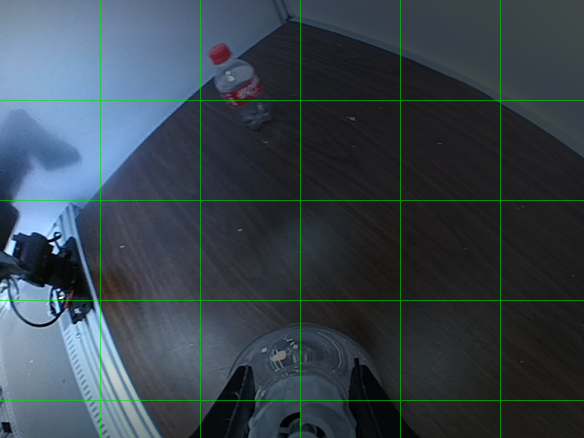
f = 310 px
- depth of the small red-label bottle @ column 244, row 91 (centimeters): 42.9
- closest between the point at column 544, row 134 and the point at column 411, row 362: point at column 411, row 362
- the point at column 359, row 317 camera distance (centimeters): 33.1
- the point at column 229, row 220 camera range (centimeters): 44.4
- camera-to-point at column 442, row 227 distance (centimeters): 34.4
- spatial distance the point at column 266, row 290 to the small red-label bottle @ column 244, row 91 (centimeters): 28.4
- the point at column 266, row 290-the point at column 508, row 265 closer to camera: point at column 508, row 265
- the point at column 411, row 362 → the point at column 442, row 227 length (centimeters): 16.2
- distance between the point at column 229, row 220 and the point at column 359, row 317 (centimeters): 23.0
